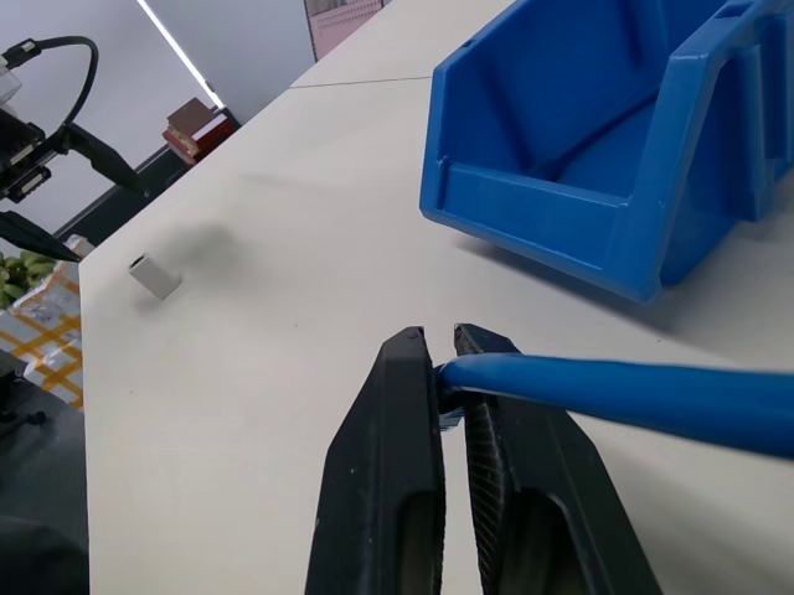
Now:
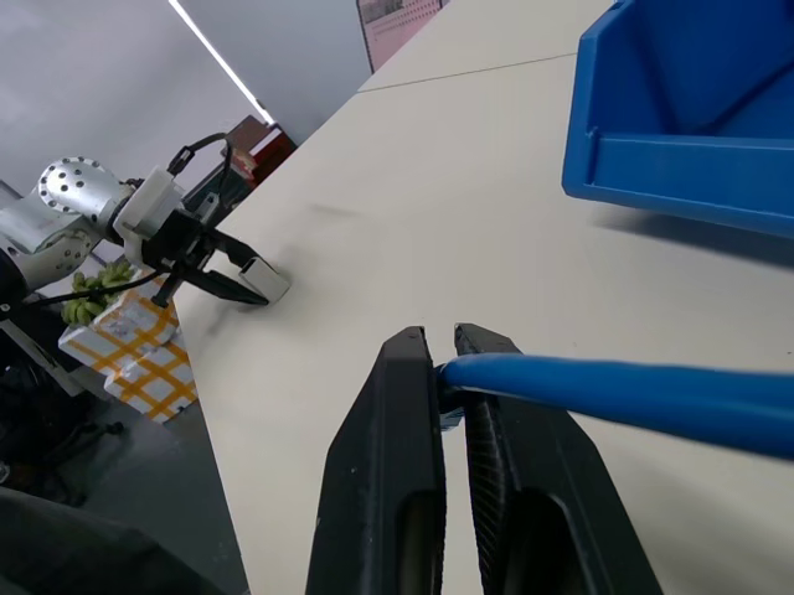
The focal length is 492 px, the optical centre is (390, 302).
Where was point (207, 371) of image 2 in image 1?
[98, 369]
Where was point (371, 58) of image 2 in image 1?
[315, 51]
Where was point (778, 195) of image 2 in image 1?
[573, 239]
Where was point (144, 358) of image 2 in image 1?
[70, 346]
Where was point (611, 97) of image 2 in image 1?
[462, 128]
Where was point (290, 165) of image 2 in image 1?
[215, 158]
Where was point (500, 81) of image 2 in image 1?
[414, 91]
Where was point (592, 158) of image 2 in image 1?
[442, 185]
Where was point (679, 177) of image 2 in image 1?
[506, 213]
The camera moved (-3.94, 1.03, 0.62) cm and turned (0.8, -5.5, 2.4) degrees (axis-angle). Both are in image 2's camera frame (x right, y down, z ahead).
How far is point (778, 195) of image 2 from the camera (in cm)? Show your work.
In image 1: (573, 239)
Lens distortion: small
Without the rotation = (573, 239) rotated by (-0.8, 5.5, -2.4) degrees = (626, 235)
Shift in x = 626 − 778 = -152 px
Pixels from centre = 626 − 390 = 236 px
Depth = (focal length × move right − pixels from centre × move ahead) ÷ shift = (492 × (-3.94) − 236 × 0.62) ÷ (-152) = (-1938.48 − 146.32) ÷ (-152) = -2084.8 ÷ (-152) = 13.7 cm
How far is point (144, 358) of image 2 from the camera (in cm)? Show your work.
In image 1: (70, 346)
Lens distortion: small
Without the rotation = (70, 346) rotated by (-0.8, 5.5, -2.4) degrees = (135, 362)
Shift in x = 135 − 144 = -9 px, too small to triangulate
Depth by eye ≈ 156.3 cm
